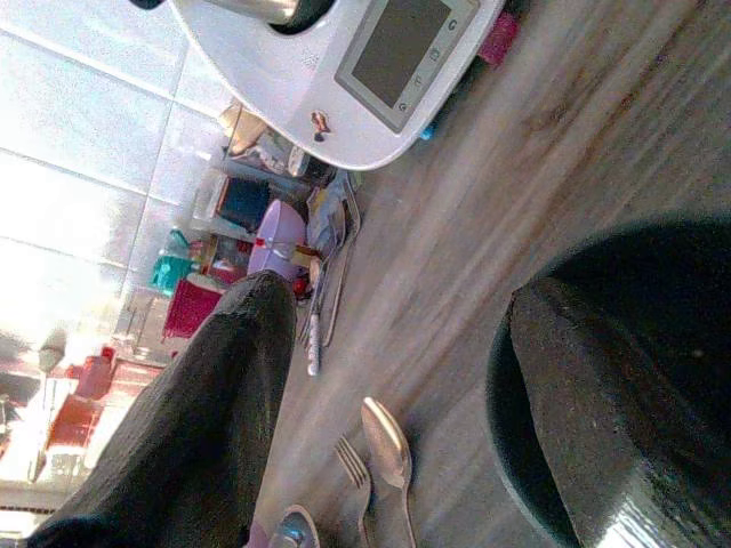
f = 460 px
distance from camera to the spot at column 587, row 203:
24.2 cm
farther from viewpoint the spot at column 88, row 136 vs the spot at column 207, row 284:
the spot at column 207, row 284
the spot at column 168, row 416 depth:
6.0 cm
